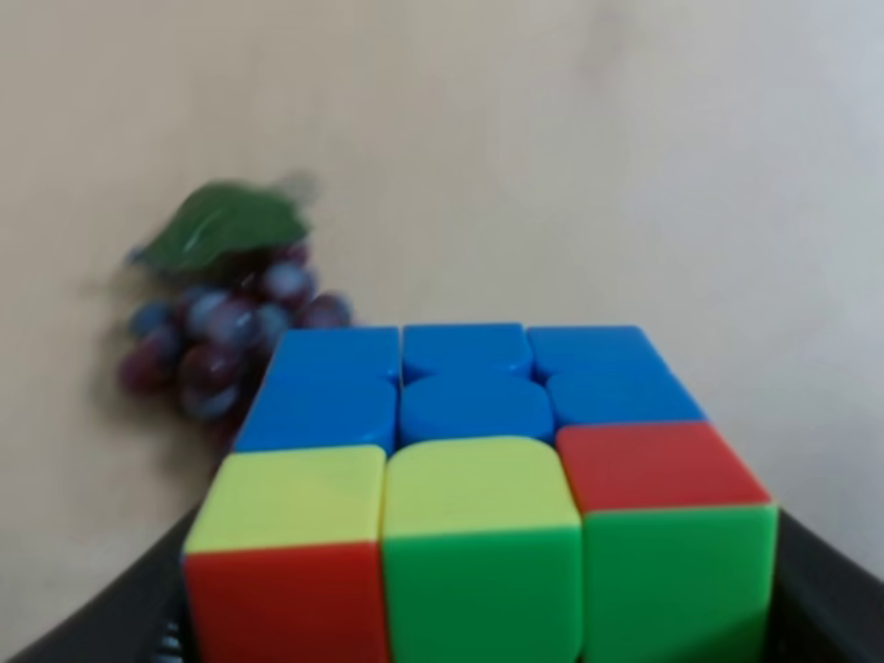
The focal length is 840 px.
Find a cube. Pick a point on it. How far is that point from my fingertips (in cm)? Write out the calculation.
Where the fingertips would meet: pixel (471, 528), depth ≈ 12.0 cm
Cube: pixel (484, 544), depth ≈ 7.3 cm
Forward = object depth − fingertip depth = 7.3 − 12.0 = -4.7 cm
Right of the fingertips ≈ 0.0 cm
Down from the fingertips ≈ -1.0 cm
Straight-line distance = √(forward² + right² + down²) = √((-4.7)² + 0.0² + (-1.0)²) = 4.8 cm
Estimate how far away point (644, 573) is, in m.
0.075
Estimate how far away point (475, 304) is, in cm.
38.2
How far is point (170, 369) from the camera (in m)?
0.316
